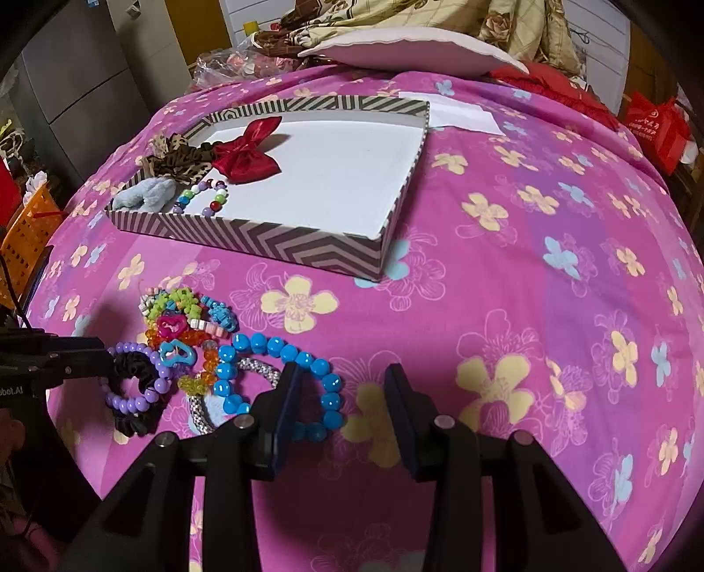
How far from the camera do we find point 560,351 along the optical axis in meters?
0.116

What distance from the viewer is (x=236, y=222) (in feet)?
0.482

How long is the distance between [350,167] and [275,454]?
0.225 metres

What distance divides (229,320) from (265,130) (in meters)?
0.224

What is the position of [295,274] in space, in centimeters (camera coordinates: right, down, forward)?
(-2.8, -1.7, 16.8)

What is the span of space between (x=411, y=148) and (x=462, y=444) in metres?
0.255

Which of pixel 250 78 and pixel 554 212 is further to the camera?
pixel 250 78

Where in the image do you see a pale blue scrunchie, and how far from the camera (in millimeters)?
(145,193), 203 millimeters

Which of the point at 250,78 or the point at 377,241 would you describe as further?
the point at 250,78

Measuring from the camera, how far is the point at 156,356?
0.470 ft

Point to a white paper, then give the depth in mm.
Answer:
(462, 117), 259 mm

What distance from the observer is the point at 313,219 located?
19.0 cm

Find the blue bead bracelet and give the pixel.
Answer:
(281,352)

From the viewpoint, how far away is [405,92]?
0.321m

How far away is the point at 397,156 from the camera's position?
22.3 cm

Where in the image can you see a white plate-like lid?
[408, 48]

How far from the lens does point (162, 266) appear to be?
19.4 centimetres

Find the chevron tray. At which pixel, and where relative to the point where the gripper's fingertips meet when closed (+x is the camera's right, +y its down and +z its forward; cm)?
[263, 246], offset (-4.9, -7.1, 3.4)

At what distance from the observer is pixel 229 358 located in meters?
0.128

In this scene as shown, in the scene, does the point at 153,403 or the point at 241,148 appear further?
the point at 241,148

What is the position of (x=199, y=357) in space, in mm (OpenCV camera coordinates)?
(-86, 34, 147)

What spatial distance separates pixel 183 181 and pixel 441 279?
28.2 cm

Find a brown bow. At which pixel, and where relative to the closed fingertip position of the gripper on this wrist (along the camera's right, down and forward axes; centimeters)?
(180, 159), offset (-18.7, -20.2, 11.3)
